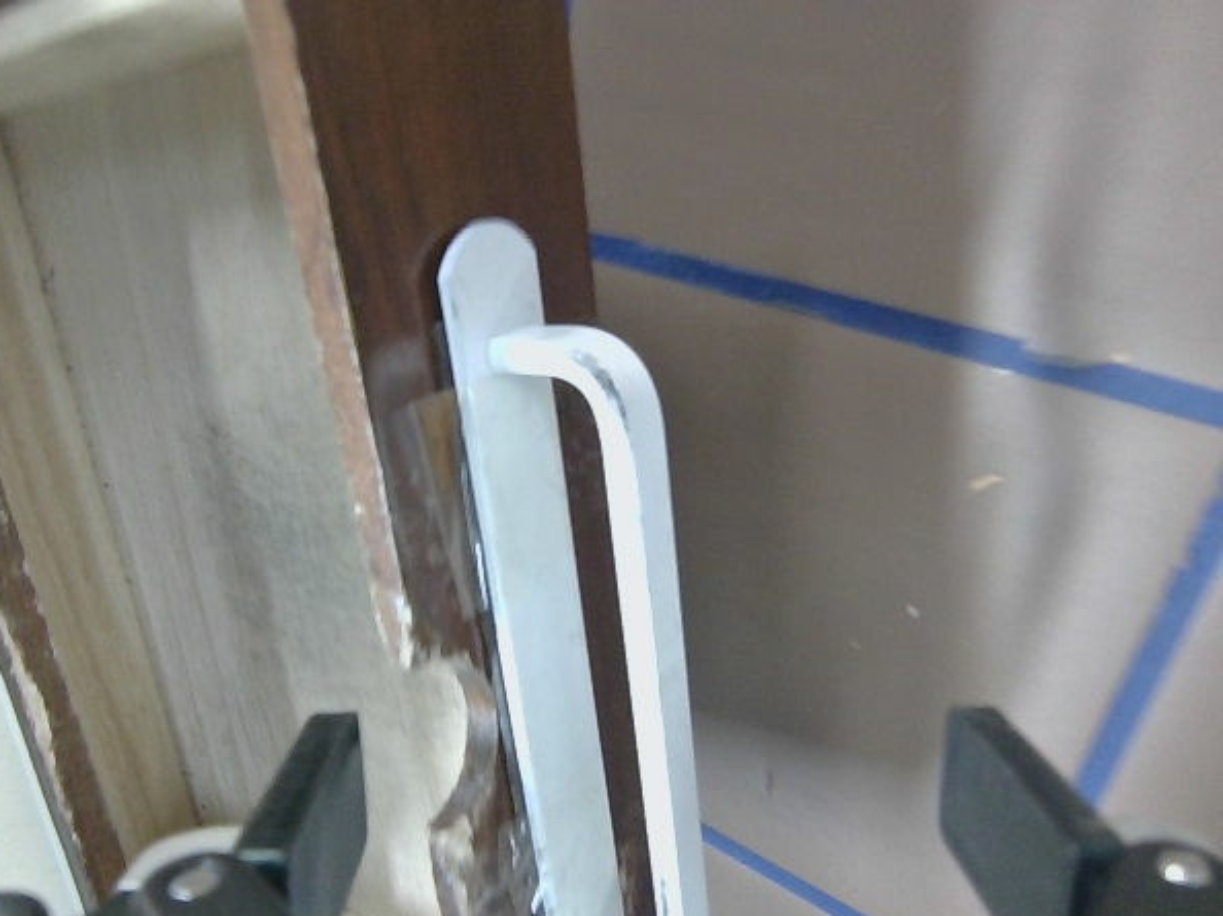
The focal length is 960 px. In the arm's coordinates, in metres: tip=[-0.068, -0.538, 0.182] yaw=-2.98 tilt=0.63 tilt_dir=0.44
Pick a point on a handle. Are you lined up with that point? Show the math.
Handle: pixel (585, 657)
Where the gripper would land if lowered vertically: (963, 439)
Error right in the image: about -0.031 m
Error up in the image: about -0.009 m
Image right, in the arm's axes = (cos(yaw), sin(yaw)) = (cos(-2.98), sin(-2.98)) = (-0.987, -0.161)
Image up, in the arm's axes = (-sin(yaw), cos(yaw)) = (0.161, -0.987)
Move = error right * image right + error up * image up = -0.031 * (-0.987, -0.161) + (-0.009) * (0.161, -0.987) = (0.029, 0.014) m
Goal = tip + move = (-0.068, -0.538) + (0.029, 0.014) = (-0.039, -0.524) m
Distance to move = sqrt(0.029^2 + 0.014^2) = 0.032 m
Lined up (within 0.02 m)? 0.032 >= 0.02, so no
